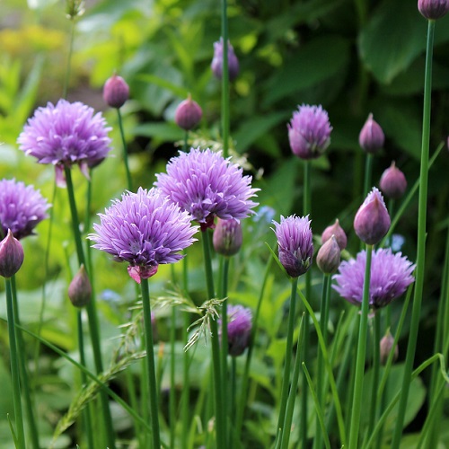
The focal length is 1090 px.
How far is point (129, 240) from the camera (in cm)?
35.0
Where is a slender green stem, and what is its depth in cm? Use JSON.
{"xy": [287, 360], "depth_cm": 38.3}
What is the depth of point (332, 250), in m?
0.377
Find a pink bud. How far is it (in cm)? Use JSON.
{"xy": [371, 136], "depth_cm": 46.0}
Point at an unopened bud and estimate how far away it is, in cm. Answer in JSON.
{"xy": [80, 288], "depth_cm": 42.1}
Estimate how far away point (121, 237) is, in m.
0.349
